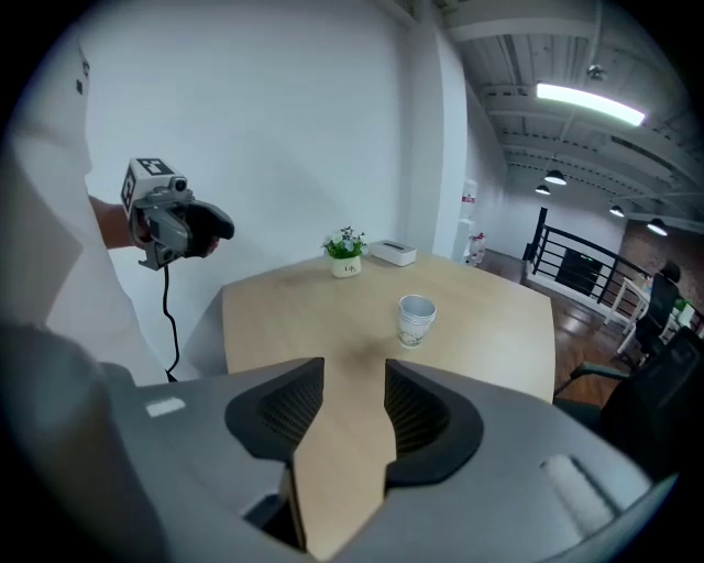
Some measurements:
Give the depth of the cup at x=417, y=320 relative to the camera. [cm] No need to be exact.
About 31 centimetres from the camera.

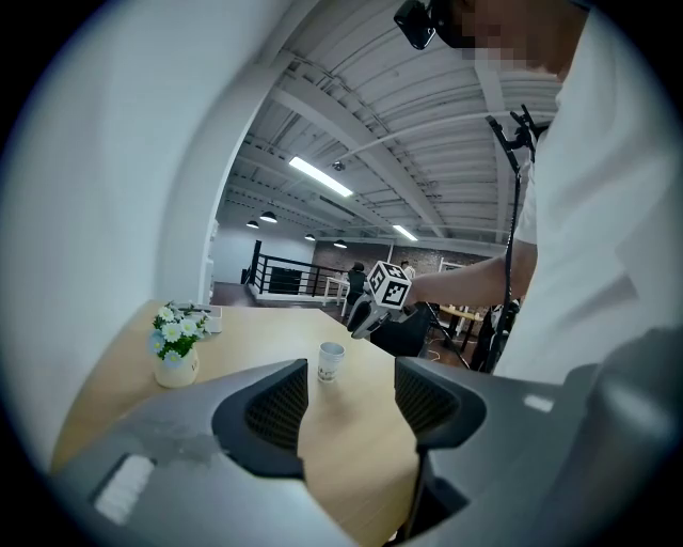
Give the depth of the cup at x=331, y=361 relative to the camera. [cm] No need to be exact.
About 41 centimetres from the camera.

